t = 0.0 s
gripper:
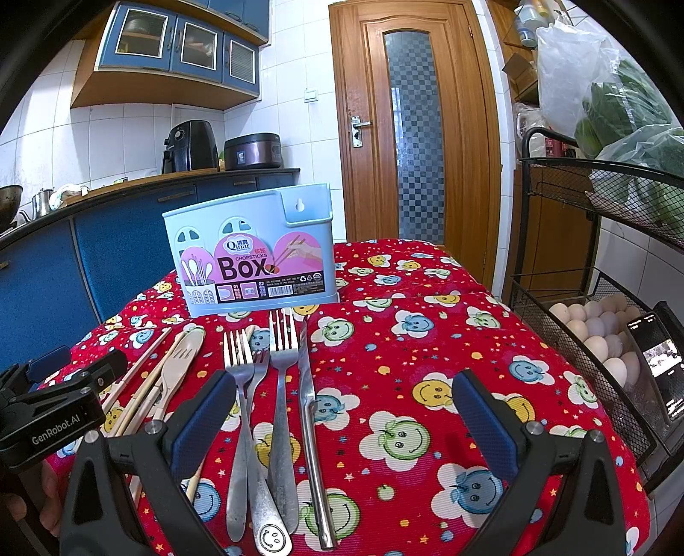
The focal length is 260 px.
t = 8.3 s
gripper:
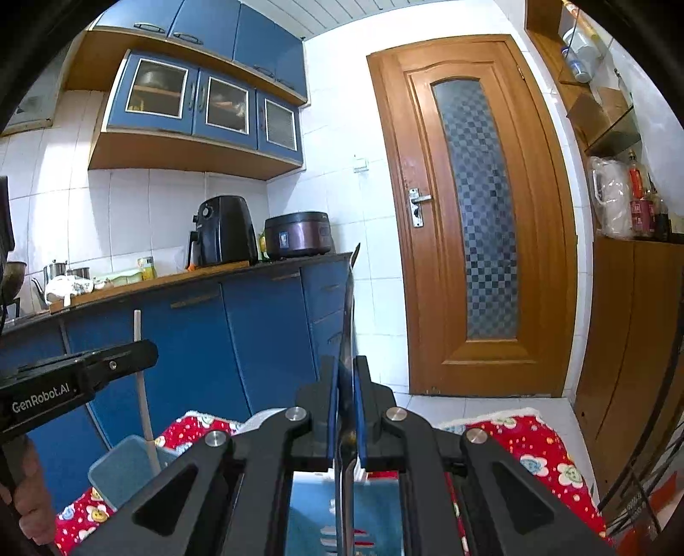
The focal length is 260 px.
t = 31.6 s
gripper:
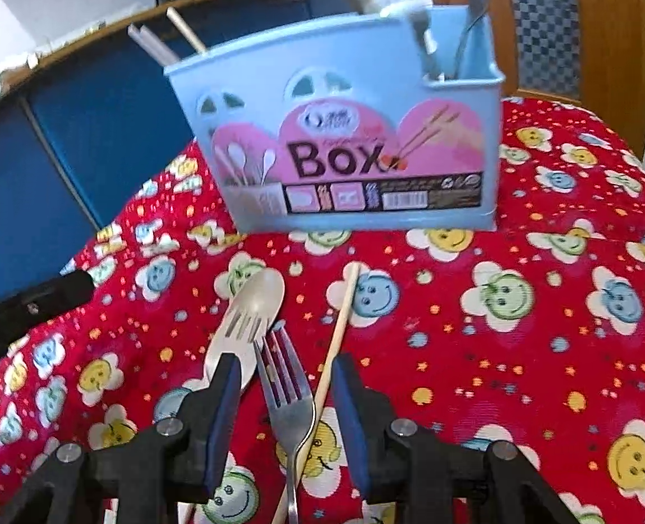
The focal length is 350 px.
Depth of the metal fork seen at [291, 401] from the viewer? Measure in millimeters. 146 millimetres
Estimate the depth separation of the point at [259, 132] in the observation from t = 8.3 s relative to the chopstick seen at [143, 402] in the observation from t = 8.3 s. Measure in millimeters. 909 millimetres
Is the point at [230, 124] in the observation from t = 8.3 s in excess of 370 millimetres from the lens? Yes
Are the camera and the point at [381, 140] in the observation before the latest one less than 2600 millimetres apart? Yes
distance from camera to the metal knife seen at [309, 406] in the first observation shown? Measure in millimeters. 153 millimetres
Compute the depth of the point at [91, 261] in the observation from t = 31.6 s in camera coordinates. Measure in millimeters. 278 millimetres
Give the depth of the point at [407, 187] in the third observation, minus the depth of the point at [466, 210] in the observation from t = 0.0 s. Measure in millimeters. -1041 millimetres
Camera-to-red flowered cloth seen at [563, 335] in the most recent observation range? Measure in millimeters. 136 millimetres
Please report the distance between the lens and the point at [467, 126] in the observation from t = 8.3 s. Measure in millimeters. 921 millimetres
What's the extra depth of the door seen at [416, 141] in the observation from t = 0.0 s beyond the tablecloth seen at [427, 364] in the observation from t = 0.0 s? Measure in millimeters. 965 millimetres
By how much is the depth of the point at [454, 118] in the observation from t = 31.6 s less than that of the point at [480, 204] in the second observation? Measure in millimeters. 836 millimetres
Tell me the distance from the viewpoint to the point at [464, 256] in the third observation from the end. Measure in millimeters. 1340 millimetres
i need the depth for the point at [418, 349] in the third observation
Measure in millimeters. 157 millimetres
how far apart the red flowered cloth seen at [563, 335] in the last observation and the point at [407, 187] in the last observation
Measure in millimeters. 117 millimetres
